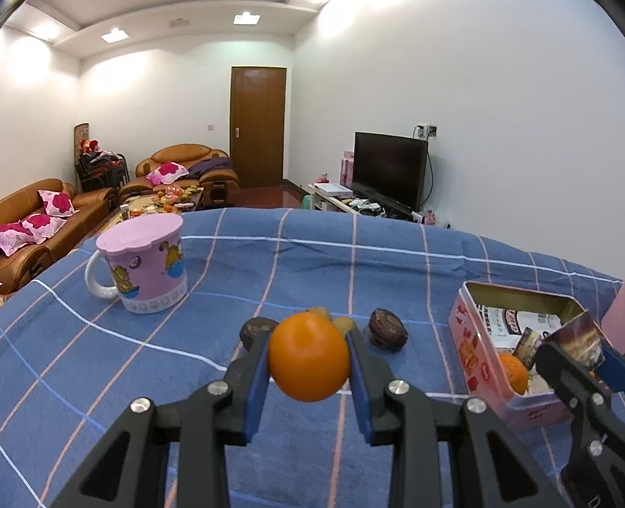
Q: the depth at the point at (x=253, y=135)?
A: Roughly 3.89 meters.
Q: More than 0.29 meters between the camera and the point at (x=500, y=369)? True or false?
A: false
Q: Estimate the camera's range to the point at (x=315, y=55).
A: I'd estimate 2.79 meters.
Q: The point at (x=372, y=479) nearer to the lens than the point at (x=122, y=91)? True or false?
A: true
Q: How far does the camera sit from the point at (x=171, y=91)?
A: 3.05 meters, roughly.
